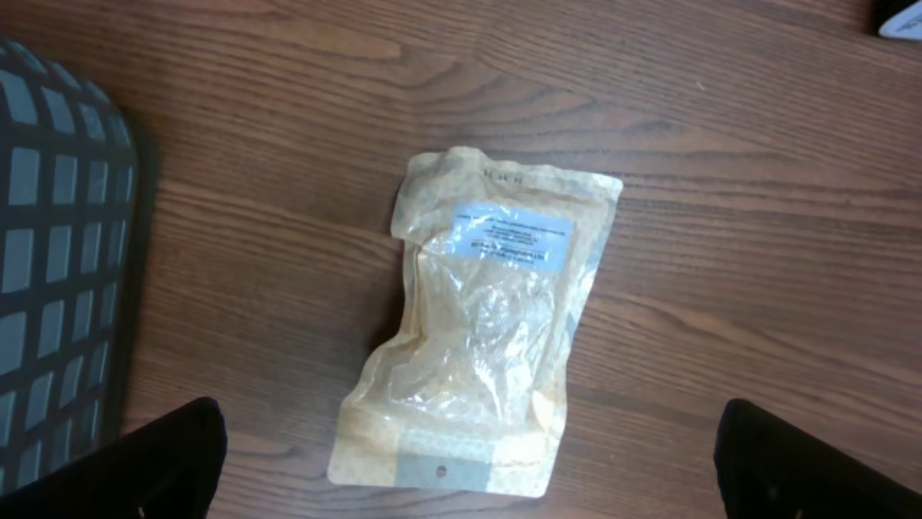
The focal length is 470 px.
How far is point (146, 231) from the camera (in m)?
0.315
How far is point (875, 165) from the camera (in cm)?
32.1
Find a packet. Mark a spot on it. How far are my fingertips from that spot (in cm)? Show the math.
Where the fingertips would meet: at (458, 427), depth ≈ 9.5 cm
Packet: at (453, 411), depth ≈ 29.3 cm
Ahead = object depth - fingertip depth = 29.3 - 9.5 = 19.8 cm
Right of the fingertips ≈ -0.6 cm
Down from the fingertips ≈ 6.0 cm
Straight-line distance = sqrt(ahead^2 + right^2 + down^2) = sqrt(19.8^2 + (-0.6)^2 + 6.0^2) = 20.7 cm
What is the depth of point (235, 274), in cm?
32.0
